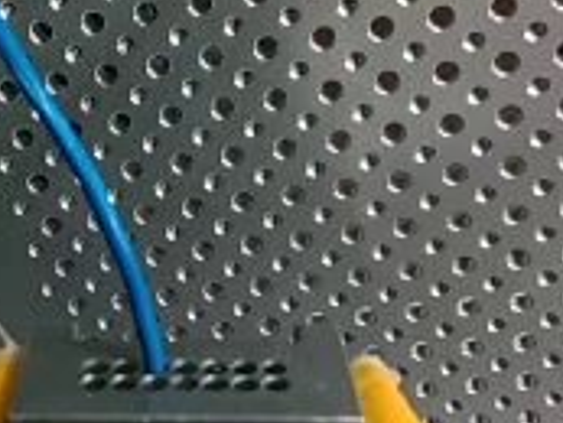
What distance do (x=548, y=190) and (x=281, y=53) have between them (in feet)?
0.368

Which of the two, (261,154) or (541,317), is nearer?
(261,154)

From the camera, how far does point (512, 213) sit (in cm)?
38.6

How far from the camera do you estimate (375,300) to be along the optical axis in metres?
0.403

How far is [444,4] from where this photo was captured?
0.346m

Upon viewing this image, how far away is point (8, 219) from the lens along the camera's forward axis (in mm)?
393

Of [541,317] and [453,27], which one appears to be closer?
[453,27]

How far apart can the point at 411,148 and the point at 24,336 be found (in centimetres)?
18.7

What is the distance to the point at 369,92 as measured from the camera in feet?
1.181

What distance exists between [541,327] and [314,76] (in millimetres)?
140

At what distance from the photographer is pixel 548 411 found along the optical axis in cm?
42.5

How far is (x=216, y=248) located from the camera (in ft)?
1.295

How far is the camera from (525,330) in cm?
40.6

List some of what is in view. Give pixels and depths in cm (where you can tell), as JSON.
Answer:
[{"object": "desk", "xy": [535, 151], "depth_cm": 36.8}, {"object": "connector", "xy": [187, 401]}]

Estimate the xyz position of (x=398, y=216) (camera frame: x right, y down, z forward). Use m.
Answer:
(0.045, 0.002, 0.384)

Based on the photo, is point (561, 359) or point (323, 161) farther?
point (561, 359)

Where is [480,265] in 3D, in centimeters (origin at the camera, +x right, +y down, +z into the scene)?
(7.7, 2.1, 39.3)

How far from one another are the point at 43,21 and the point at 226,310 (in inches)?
5.51
